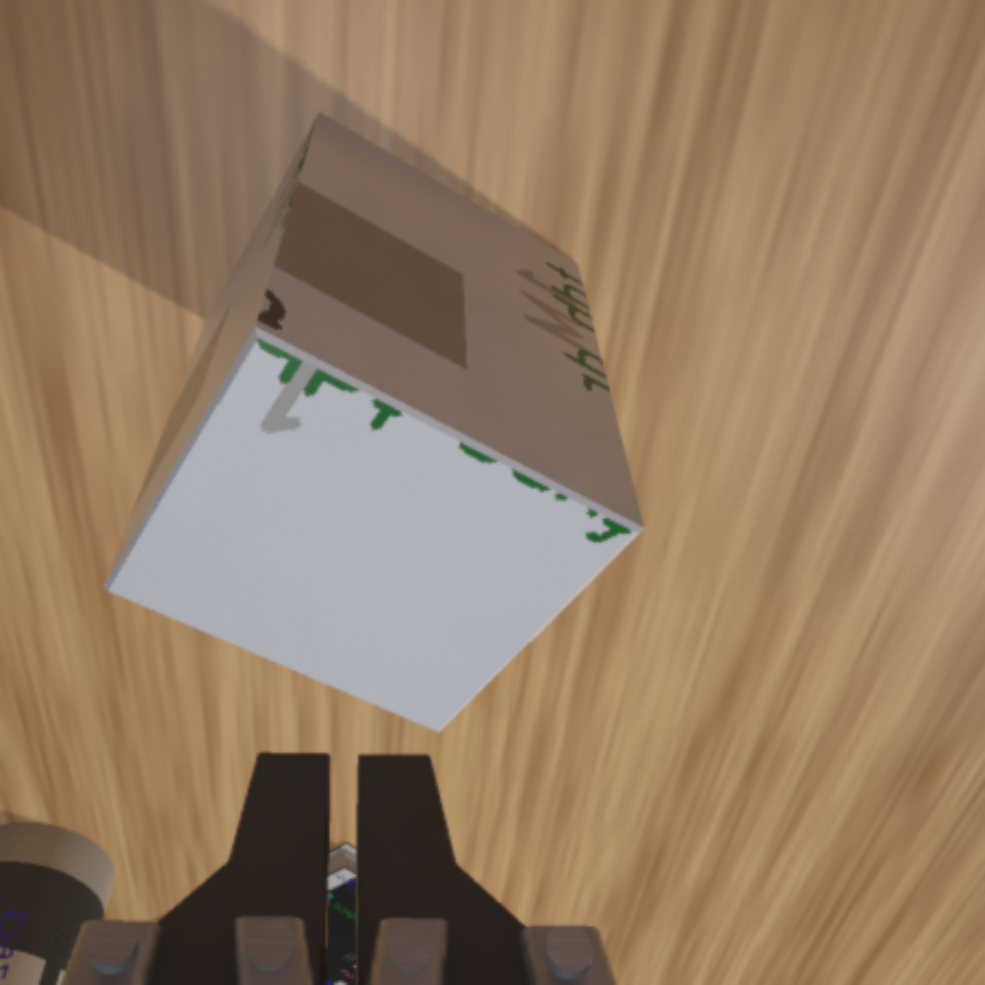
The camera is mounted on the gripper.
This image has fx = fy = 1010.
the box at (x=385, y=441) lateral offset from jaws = 0.5 cm right
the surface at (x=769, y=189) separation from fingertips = 14.7 cm
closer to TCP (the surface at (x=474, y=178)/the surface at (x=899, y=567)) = The surface at (x=474, y=178)
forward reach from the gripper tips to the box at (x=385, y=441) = 3.6 cm
